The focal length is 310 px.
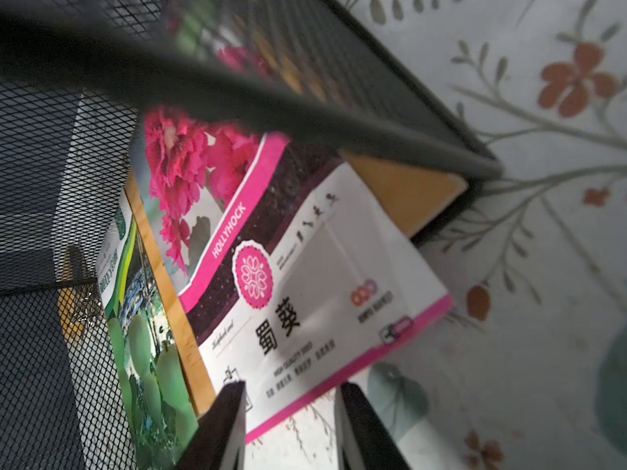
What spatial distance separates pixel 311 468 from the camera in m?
0.13

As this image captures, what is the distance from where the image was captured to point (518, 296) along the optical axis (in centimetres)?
8.1

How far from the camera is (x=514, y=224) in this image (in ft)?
0.26

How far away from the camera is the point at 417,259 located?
0.08 metres

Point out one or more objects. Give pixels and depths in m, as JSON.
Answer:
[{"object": "hollyhock seed packet", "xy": [294, 286], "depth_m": 0.108}]

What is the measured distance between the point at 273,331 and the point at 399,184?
0.220 feet

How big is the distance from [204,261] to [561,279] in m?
0.13

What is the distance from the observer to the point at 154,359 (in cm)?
19.4

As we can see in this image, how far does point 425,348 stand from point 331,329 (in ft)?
0.09

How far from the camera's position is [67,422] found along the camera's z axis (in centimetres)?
48.1

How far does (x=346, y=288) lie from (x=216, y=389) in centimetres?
9.4

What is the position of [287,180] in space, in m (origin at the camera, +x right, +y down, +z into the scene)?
(-0.010, -0.018, 0.109)

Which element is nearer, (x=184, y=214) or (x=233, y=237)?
(x=233, y=237)

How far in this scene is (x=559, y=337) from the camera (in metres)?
0.08

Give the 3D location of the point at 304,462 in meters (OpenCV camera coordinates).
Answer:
(-0.004, 0.089, 0.136)

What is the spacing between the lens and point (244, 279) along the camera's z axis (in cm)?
12.9

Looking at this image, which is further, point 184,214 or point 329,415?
point 184,214

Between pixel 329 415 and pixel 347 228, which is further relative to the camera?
pixel 329 415
